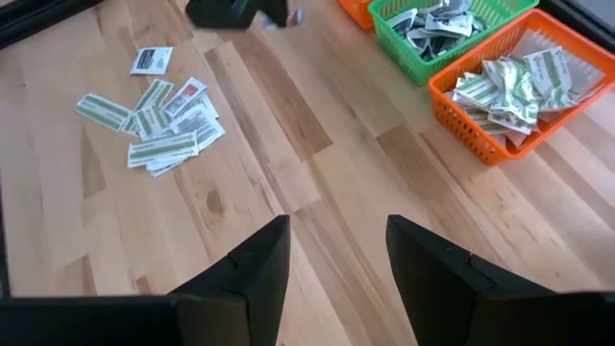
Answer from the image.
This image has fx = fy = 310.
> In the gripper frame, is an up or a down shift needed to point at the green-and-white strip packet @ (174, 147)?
down
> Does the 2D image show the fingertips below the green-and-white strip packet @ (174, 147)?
yes
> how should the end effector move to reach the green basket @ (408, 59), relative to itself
right 9.8 cm, up 5.4 cm, forward 28.0 cm
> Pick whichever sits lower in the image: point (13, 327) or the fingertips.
point (13, 327)
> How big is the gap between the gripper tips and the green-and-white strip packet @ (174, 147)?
about 33.5 cm
